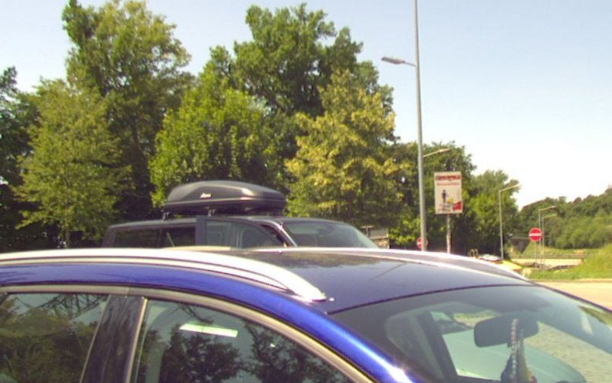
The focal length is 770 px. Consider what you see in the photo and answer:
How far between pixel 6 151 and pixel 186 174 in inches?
402

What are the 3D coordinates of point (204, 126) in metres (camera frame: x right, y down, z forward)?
(-4.57, -2.83, 35.16)

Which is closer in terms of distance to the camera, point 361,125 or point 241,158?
point 361,125

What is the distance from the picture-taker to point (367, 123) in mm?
24743

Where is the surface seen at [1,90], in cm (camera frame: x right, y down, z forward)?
(-1686, -542, 4323)

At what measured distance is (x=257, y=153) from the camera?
121ft

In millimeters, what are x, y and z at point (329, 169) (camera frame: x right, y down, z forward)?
(716, -646, 23876)

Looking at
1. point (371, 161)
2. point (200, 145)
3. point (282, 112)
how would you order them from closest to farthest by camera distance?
point (371, 161) → point (200, 145) → point (282, 112)

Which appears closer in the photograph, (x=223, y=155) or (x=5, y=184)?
(x=223, y=155)

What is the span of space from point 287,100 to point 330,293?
70.3 m

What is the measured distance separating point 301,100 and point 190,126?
36.8m

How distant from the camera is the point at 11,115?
3990cm

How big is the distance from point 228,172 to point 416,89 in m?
10.9

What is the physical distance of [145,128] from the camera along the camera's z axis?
4891 cm

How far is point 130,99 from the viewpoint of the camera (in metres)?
48.0

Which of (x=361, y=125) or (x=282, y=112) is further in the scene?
(x=282, y=112)

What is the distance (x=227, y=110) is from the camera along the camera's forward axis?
36.8 m

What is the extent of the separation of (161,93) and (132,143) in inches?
158

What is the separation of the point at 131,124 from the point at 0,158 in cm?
1366

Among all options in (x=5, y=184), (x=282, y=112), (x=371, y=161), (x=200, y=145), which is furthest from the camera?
(x=282, y=112)

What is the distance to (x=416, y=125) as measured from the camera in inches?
1078

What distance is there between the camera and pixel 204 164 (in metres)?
34.5

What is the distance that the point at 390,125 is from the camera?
24384mm
